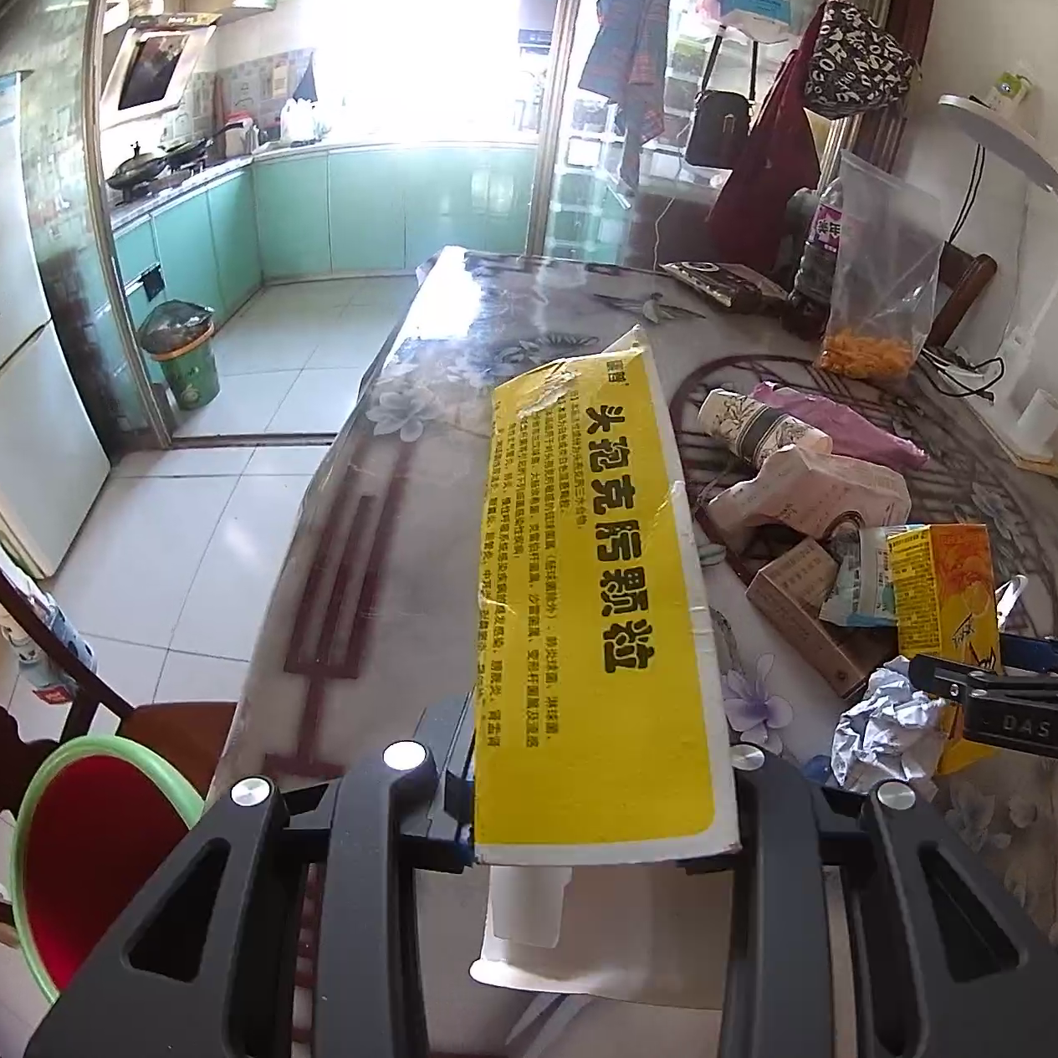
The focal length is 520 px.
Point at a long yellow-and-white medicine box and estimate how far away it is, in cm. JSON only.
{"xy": [600, 574], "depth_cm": 8.6}
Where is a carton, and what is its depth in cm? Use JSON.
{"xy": [943, 590], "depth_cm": 20.7}
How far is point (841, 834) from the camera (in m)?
0.062
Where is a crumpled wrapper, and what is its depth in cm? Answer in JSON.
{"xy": [885, 724], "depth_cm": 19.3}
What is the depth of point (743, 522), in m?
0.310
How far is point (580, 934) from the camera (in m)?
0.161
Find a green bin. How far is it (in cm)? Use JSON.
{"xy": [186, 356], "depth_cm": 131.3}
